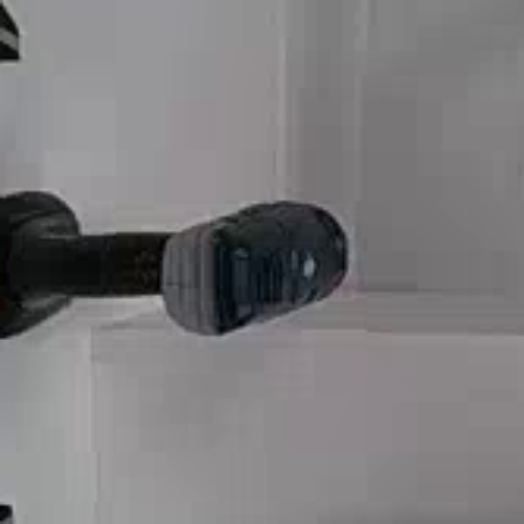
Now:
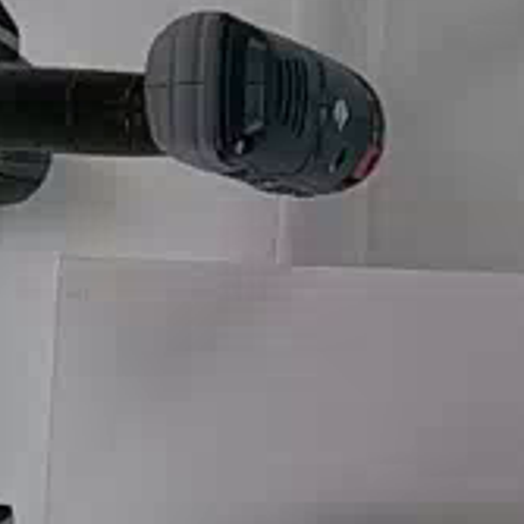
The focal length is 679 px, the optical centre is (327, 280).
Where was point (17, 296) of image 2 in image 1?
[61, 372]
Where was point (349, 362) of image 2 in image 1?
[335, 409]
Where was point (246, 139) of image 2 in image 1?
[239, 320]
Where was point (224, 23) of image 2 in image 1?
[216, 244]
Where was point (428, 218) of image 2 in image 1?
[416, 210]
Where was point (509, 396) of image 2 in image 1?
[465, 433]
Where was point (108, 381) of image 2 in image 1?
[139, 429]
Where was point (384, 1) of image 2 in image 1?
[366, 2]
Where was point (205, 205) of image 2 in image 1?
hidden
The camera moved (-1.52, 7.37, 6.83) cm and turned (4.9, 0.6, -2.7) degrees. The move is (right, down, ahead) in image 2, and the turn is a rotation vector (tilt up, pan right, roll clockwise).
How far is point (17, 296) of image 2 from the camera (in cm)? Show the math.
Match in image 1: (61, 372)
Lens distortion: small
Corrected for the turn = (61, 372) rotated by (-4.9, -0.6, 2.7) degrees = (43, 419)
Parallax in y = 419 − 296 = 123 px
Pixels from centre = 419 − 280 = 139 px
Depth = (focal length × move down − pixels from centre × move ahead) / parallax = (679 × 7.37 − 139 × 6.83) / 123 = (5004.23 − 949.37) / 123 = 4054.86 / 123 = 33.0 cm
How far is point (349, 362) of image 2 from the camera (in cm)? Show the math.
Match in image 1: (335, 409)
Lens distortion: small
Corrected for the turn = (335, 409) rotated by (-4.9, -0.6, 2.7) degrees = (320, 470)
Parallax in y = 470 − 362 = 108 px
Pixels from centre = 470 − 280 = 190 px
Depth = (focal length × move down − pixels from centre × move ahead) / parallax = (679 × 7.37 − 190 × 6.83) / 108 = (5004.23 − 1297.7) / 108 = 3706.53 / 108 = 34.3 cm
